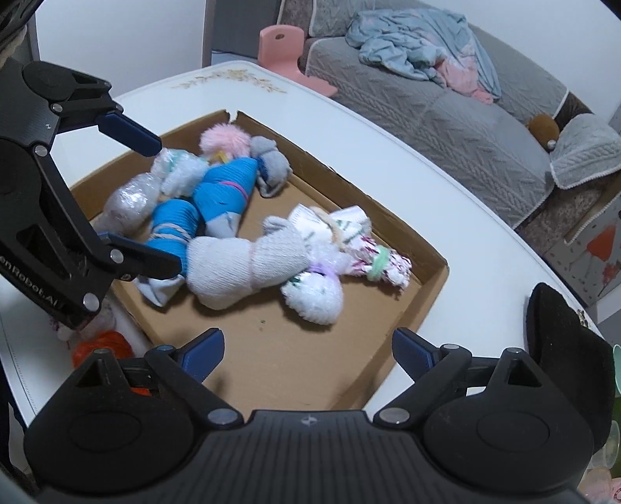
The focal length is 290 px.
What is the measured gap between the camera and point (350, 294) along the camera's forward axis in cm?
26.4

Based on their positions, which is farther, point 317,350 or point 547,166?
point 547,166

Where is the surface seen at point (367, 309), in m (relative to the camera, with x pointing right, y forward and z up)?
(0.052, 0.258, -0.053)

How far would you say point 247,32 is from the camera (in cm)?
167.5

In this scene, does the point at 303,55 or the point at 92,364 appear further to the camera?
the point at 303,55

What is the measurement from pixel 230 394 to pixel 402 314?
0.169 m

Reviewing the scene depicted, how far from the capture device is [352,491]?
32mm

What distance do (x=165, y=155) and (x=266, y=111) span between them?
22.5cm

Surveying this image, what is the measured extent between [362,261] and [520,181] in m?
0.975

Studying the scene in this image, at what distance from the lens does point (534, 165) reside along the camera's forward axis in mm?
807

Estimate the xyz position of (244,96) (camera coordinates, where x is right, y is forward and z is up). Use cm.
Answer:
(-11.8, 45.6, 28.0)

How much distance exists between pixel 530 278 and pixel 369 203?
0.293m

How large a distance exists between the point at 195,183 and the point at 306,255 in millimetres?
138

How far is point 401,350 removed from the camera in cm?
12.5

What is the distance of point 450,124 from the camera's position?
2.997 ft

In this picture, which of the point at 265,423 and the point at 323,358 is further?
the point at 323,358

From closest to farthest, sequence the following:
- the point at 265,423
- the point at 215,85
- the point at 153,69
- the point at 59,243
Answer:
the point at 265,423
the point at 59,243
the point at 215,85
the point at 153,69

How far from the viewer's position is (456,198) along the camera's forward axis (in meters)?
0.398

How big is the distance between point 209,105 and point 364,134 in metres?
0.263

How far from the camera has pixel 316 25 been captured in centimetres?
102.6

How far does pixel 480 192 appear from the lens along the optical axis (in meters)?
0.980

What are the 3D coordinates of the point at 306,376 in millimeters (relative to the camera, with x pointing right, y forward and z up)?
(-3, 212, -97)

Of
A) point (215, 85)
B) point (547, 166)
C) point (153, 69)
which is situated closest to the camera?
point (215, 85)
